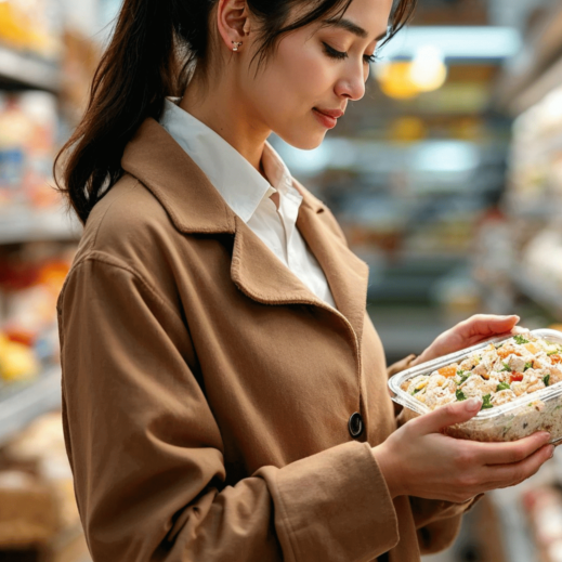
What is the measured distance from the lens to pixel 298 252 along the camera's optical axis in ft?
5.18

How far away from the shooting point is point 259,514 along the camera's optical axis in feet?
4.08

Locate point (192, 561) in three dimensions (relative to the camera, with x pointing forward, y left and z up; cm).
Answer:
(122, 10, -32)

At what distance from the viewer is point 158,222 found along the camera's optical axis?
135 centimetres

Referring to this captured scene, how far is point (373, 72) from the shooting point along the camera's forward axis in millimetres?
9286

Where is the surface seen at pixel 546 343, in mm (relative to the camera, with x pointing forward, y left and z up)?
(1557, -405, -96)

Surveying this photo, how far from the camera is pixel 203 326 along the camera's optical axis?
4.33ft

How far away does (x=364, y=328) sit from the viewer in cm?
154

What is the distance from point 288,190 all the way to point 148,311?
0.42 meters

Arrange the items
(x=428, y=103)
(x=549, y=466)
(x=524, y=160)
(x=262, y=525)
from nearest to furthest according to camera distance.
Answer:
(x=262, y=525) < (x=549, y=466) < (x=524, y=160) < (x=428, y=103)

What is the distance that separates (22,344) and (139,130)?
7.59 feet

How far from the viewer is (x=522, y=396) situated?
135 centimetres

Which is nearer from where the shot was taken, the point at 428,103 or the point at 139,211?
the point at 139,211

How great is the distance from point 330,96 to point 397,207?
842 centimetres

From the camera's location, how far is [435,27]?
331 inches

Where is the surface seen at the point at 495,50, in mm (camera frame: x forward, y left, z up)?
(8414, -1788, 1926)

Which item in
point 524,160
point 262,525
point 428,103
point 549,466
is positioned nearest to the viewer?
point 262,525

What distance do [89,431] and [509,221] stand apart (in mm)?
6929

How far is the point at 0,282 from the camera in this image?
13.2 ft

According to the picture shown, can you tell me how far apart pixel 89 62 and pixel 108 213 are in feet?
10.7

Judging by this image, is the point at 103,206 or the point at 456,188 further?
the point at 456,188

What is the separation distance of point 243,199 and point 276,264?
134 mm

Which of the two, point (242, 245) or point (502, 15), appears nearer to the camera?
point (242, 245)
